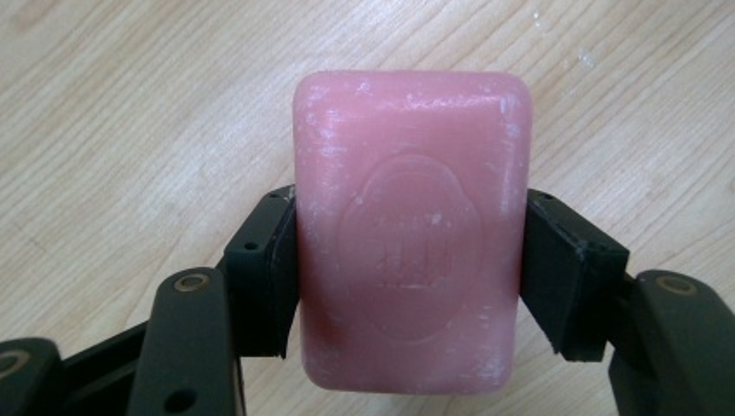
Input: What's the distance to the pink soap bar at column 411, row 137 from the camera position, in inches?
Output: Depth: 2.8 in.
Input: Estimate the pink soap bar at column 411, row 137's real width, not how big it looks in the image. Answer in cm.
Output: About 4.5 cm.
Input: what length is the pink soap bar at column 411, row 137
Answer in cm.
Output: I'd guess 6.6 cm.
